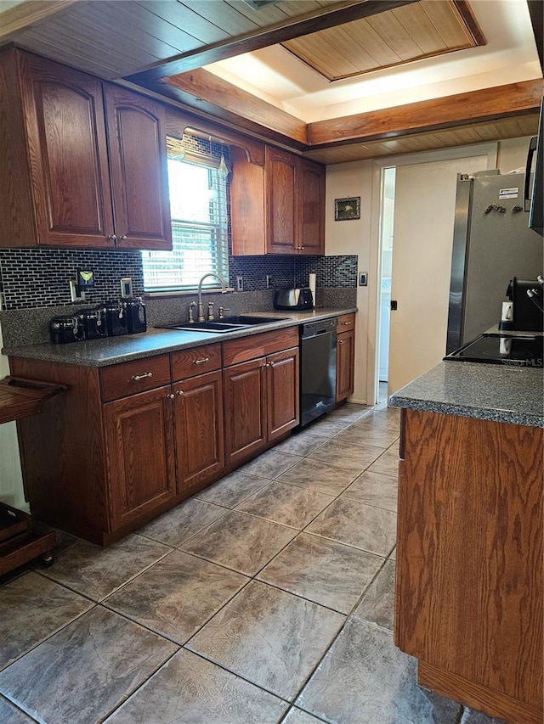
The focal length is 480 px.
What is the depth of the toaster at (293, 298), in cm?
405.9
